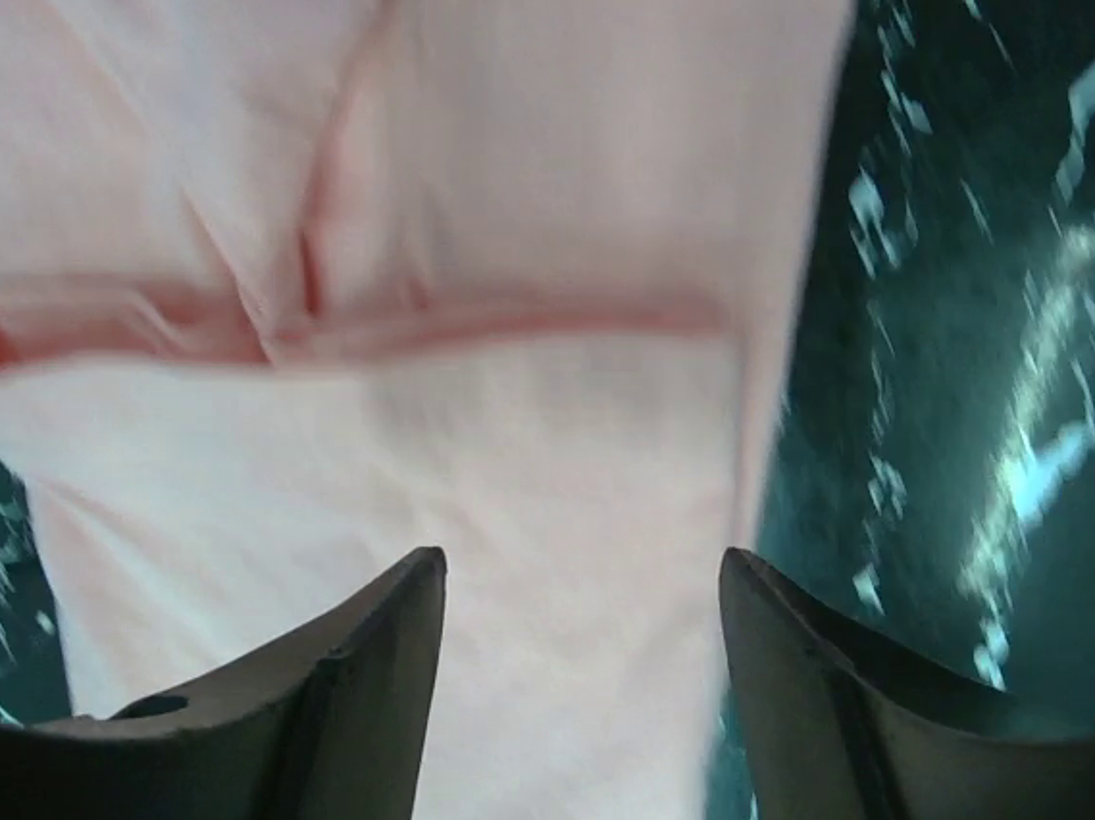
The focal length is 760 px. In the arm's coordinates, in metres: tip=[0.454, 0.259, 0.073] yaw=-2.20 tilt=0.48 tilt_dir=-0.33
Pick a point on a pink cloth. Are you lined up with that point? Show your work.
Pink cloth: pixel (343, 283)
Going straight down, the gripper lands at: (615, 457)
Offset right in the image: about -0.067 m
Offset up in the image: about 0.046 m
Image right, in the arm's axes = (cos(yaw), sin(yaw)) = (cos(-2.20), sin(-2.20)) = (-0.589, -0.808)
Image up, in the arm's axes = (-sin(yaw), cos(yaw)) = (0.808, -0.589)
Move = offset right * image right + offset up * image up = -0.067 * (-0.589, -0.808) + 0.046 * (0.808, -0.589) = (0.077, 0.027) m
Target = tip + move = (0.454, 0.259) + (0.077, 0.027) = (0.531, 0.286) m
Length of the move = sqrt(0.077^2 + 0.027^2) = 0.082 m
Lined up (within 0.02 m)? 0.082 >= 0.02, so no
